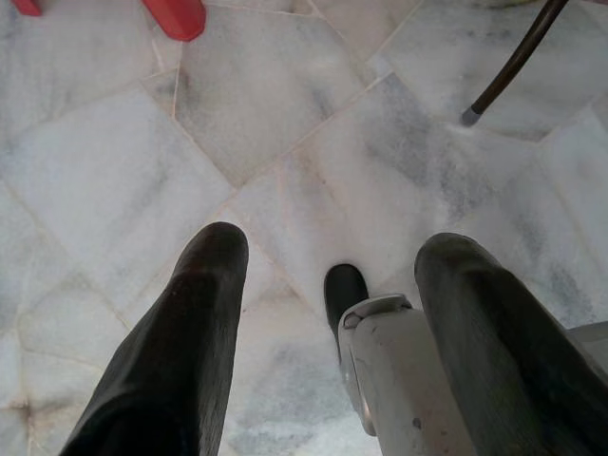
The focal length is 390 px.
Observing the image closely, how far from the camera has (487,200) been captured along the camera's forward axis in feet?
2.091

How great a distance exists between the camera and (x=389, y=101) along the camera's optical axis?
25.63 inches

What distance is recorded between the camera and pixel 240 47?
66.5cm

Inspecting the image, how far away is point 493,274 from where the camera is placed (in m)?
0.077

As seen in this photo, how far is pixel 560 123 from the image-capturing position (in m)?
0.642

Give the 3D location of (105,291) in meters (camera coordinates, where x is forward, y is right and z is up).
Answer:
(0.650, -0.334, -0.108)

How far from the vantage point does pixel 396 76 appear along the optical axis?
25.71 inches

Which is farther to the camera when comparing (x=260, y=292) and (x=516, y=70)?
(x=260, y=292)

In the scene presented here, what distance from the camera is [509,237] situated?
2.078ft

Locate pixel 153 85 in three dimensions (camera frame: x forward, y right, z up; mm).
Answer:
(667, -261, 243)

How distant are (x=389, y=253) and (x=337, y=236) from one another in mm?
88

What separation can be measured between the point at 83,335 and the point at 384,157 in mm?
585

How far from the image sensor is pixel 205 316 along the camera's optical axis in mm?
65

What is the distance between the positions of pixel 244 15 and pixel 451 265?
706 mm

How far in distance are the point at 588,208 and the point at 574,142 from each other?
113 millimetres

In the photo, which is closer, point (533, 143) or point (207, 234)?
point (207, 234)

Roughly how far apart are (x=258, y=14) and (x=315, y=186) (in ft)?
1.037

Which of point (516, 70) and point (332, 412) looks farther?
point (332, 412)

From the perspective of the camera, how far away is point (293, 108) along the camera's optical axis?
25.80 inches

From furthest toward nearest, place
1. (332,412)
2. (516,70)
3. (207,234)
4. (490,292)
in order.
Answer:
(332,412) → (516,70) → (207,234) → (490,292)

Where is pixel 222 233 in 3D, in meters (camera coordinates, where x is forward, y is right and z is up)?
(0.097, -0.020, -0.002)

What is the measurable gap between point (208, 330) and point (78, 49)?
79.2 centimetres

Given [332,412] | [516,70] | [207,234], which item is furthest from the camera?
[332,412]
